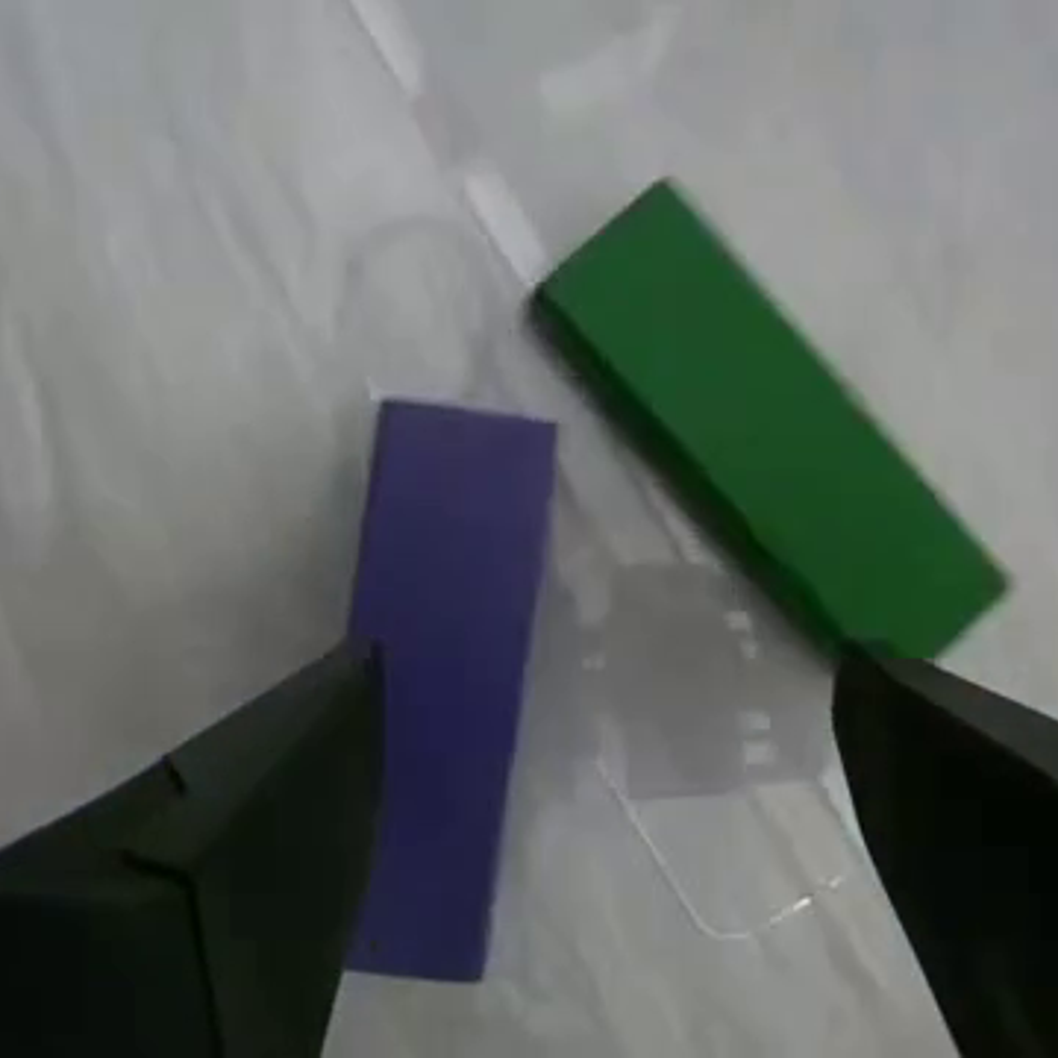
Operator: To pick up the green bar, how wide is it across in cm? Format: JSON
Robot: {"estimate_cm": 2.5}
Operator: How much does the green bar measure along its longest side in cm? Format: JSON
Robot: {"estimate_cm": 7.7}
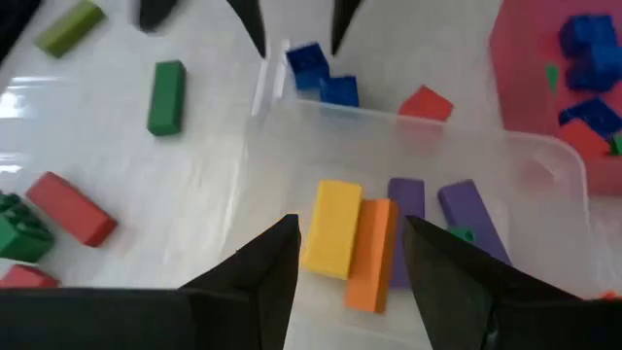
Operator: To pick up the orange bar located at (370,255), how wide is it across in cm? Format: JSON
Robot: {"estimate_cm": 2.7}
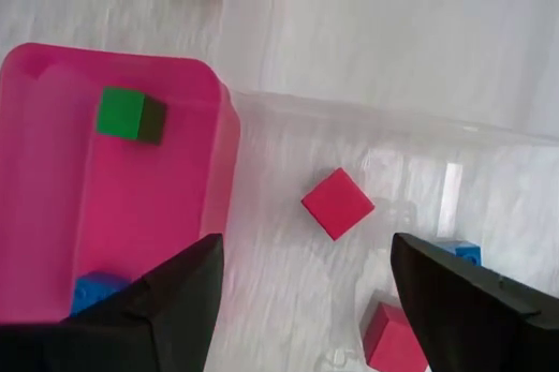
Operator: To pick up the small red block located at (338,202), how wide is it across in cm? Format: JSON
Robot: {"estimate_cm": 3.0}
